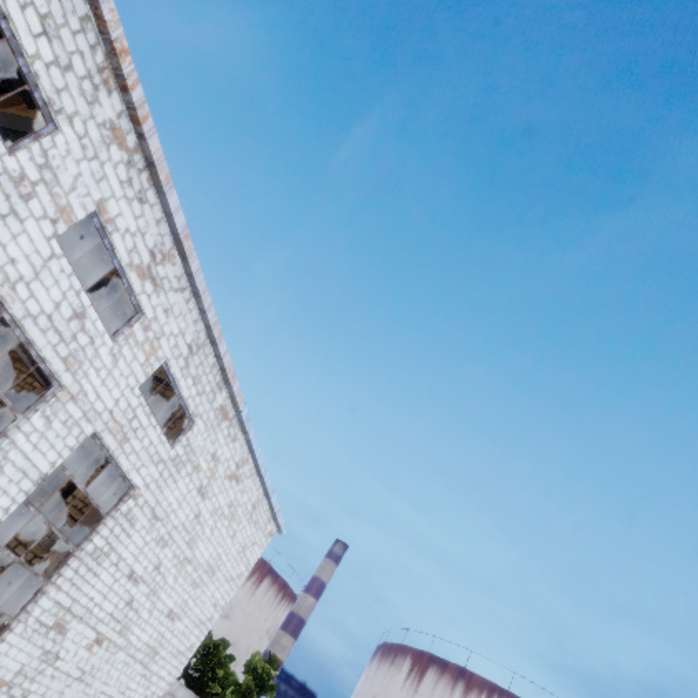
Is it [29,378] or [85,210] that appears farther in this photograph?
[29,378]

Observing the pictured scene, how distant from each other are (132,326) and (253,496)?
10790 millimetres

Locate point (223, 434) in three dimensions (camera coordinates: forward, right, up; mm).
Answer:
(17257, -4279, -2888)

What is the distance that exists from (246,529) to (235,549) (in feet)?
2.92

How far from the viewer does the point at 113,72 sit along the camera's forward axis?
9.75m

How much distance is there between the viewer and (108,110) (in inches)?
390

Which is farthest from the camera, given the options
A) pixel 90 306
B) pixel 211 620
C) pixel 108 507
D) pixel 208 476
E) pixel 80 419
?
pixel 211 620

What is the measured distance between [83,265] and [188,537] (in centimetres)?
947

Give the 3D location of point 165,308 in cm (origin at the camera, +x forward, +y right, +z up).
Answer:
(1295, -467, 99)

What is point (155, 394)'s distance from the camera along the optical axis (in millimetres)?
17568

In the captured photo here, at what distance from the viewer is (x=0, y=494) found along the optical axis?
33.8ft

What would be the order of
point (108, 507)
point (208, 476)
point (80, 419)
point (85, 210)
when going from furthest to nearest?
point (208, 476) → point (108, 507) → point (80, 419) → point (85, 210)

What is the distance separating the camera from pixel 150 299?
12.4 metres

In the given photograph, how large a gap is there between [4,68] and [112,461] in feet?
31.6

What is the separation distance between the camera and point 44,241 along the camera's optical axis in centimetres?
950

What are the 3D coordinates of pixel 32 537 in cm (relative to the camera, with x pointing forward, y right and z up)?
(1294, -831, -494)

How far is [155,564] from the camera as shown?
16116mm

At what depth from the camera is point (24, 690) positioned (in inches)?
498

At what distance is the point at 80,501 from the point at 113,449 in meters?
3.46

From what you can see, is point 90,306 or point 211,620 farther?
point 211,620

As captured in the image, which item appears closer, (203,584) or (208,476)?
(208,476)

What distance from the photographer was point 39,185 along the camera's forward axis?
911cm

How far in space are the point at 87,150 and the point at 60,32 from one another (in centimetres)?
189
